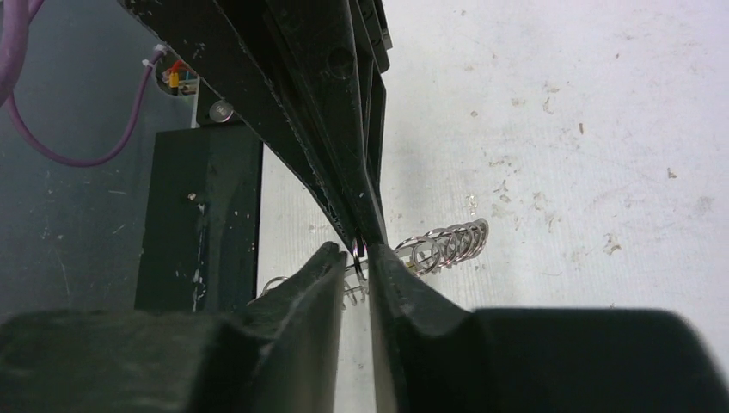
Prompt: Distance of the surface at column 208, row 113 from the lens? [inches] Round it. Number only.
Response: 18

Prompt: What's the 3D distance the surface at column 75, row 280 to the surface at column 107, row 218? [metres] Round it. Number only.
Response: 0.07

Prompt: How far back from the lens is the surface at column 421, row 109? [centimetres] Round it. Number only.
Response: 42

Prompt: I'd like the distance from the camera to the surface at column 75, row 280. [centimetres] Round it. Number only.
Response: 42

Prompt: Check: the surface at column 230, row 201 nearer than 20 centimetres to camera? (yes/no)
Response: No

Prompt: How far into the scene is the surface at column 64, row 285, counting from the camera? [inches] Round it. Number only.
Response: 16

